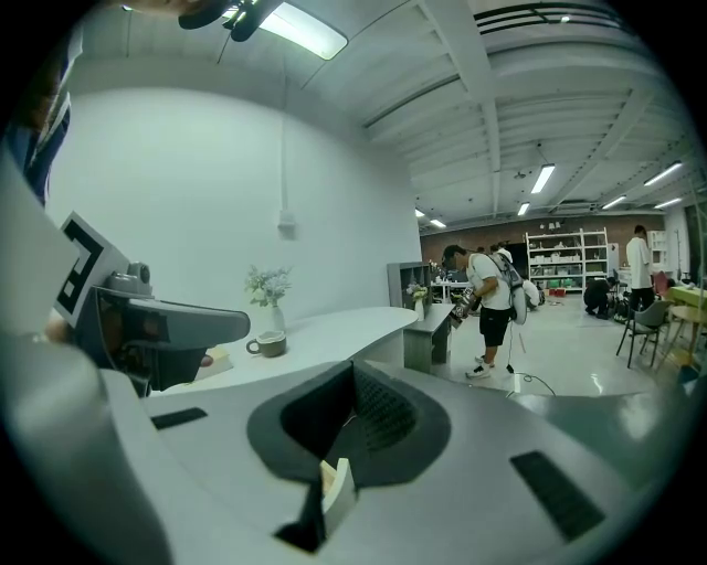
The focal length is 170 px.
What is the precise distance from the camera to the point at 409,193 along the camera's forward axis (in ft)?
6.85

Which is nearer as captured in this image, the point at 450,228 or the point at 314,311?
the point at 314,311

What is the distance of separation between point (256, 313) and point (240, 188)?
0.65m

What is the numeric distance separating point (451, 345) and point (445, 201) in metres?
3.40

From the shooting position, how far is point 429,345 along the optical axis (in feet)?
4.43

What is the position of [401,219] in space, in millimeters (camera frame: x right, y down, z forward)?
(575, -719, 1852)

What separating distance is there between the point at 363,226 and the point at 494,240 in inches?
196.15

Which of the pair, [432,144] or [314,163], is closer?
[314,163]

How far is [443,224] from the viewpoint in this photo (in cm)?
452.0

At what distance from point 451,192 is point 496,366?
3.45 meters

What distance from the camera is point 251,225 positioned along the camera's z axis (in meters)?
0.75

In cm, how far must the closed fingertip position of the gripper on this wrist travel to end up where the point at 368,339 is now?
51.6

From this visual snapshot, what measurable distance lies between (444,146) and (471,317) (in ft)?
10.43

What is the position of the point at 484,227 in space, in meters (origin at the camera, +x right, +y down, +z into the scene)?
(4.003, -1.592, 4.177)

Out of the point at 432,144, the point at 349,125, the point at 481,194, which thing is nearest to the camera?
the point at 349,125

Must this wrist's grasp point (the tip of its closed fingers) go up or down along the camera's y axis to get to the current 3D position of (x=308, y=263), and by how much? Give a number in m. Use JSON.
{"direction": "up", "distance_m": 0.156}

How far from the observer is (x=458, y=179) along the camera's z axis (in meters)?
2.56

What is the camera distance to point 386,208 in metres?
1.62

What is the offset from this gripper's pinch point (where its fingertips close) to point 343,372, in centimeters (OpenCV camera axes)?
(0.1, 0.5, -1.0)

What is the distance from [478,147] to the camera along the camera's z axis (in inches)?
64.52

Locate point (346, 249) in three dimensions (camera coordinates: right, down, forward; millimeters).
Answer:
(-46, -223, 1212)

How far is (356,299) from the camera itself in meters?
1.27

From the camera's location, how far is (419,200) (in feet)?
11.93

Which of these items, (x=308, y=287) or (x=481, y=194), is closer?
(x=308, y=287)

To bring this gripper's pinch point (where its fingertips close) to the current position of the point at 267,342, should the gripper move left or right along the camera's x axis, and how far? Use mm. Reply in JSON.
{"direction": "left", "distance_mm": 261}

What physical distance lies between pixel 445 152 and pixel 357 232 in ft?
6.80

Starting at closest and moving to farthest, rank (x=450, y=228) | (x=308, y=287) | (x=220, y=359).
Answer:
(x=220, y=359)
(x=308, y=287)
(x=450, y=228)
